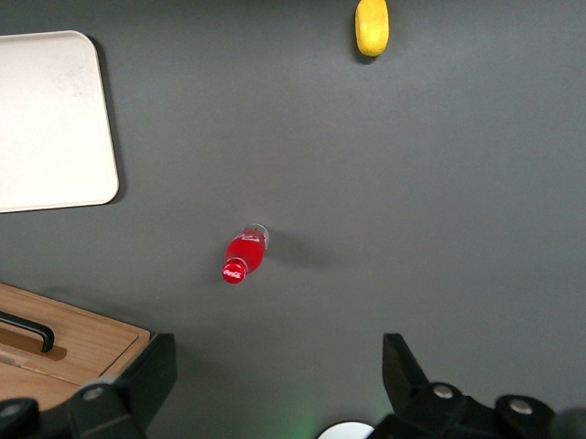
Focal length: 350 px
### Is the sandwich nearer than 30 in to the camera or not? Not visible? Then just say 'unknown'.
unknown

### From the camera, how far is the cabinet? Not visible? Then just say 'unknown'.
about 21.7 in

